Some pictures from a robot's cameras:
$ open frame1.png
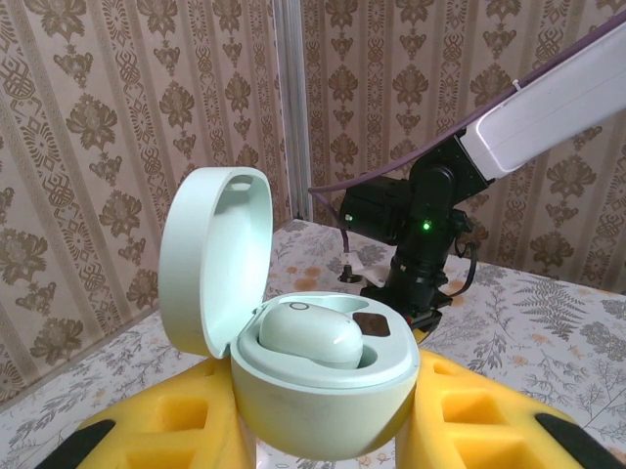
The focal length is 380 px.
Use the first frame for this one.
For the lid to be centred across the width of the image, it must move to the right.
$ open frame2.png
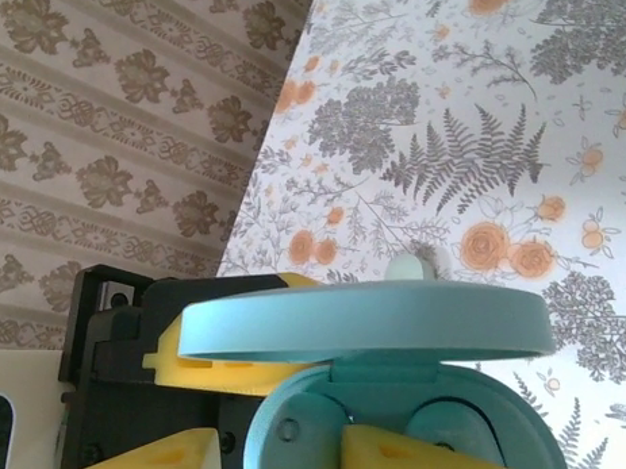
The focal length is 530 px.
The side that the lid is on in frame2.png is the right.
